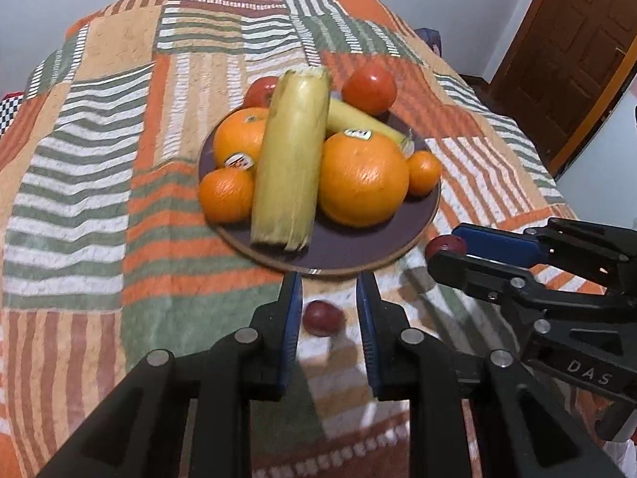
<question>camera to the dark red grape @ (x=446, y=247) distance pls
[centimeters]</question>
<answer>14.7 centimeters</answer>
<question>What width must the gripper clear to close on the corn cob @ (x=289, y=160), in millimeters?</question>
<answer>36 millimeters</answer>
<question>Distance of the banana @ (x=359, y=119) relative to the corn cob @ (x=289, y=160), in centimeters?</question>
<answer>9.9 centimeters</answer>
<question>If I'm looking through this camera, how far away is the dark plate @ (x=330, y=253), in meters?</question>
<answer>0.191 meters</answer>
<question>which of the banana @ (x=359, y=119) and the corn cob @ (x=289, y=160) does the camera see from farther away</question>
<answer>the banana</answer>
